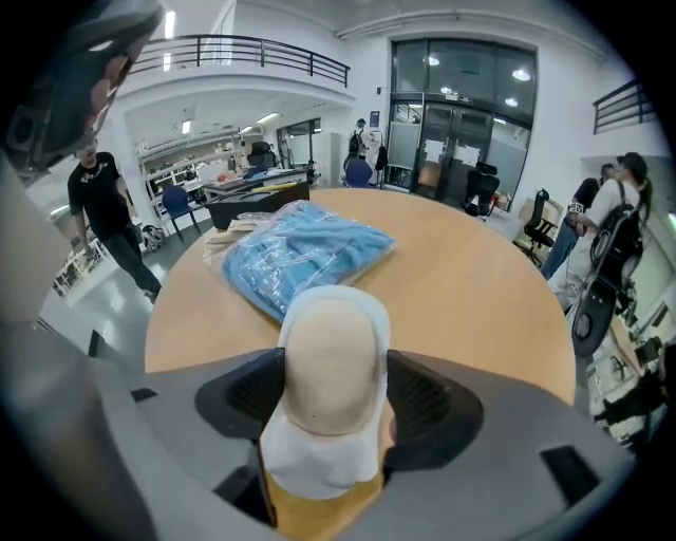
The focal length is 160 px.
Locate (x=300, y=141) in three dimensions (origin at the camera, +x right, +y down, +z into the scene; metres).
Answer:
(-1.206, -4.366, 4.391)

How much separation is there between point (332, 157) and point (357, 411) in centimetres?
503.8

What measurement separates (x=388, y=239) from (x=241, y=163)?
193.4cm

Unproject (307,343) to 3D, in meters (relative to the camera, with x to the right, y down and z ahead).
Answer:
(-0.018, 0.045, 0.093)

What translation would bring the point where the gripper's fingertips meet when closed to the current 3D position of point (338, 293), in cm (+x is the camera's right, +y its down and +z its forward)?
(0.8, -3.8, 0.2)

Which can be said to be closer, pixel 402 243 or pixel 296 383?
pixel 296 383

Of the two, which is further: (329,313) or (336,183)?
(336,183)

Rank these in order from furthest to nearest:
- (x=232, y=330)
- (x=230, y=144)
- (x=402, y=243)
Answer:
(x=230, y=144) → (x=402, y=243) → (x=232, y=330)

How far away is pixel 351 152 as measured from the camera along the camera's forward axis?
336.4cm

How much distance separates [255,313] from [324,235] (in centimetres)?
14.5

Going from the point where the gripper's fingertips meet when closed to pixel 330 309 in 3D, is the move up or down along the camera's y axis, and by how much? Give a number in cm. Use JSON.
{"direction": "up", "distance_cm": 2.9}

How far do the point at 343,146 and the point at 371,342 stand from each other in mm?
5282

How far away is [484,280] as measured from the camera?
0.231 metres

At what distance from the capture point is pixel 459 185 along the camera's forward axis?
9.482 feet

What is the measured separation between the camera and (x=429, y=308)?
194 mm

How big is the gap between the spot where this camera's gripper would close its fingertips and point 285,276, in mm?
112

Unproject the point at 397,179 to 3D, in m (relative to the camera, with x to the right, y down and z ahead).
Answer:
(1.699, -2.579, 3.923)

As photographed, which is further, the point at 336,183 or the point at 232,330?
the point at 336,183

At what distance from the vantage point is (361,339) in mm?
94

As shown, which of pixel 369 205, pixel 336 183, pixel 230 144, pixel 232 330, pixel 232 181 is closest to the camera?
pixel 232 330

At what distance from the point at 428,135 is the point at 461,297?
15.081 ft

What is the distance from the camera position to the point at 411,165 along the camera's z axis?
11.362ft

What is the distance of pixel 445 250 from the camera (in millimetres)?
301

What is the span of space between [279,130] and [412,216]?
22.129ft

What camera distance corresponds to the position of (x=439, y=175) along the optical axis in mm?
3116

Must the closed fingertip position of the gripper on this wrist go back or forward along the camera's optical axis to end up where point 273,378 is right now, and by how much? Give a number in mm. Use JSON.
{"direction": "back", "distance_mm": 31}

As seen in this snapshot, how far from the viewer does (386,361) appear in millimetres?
92
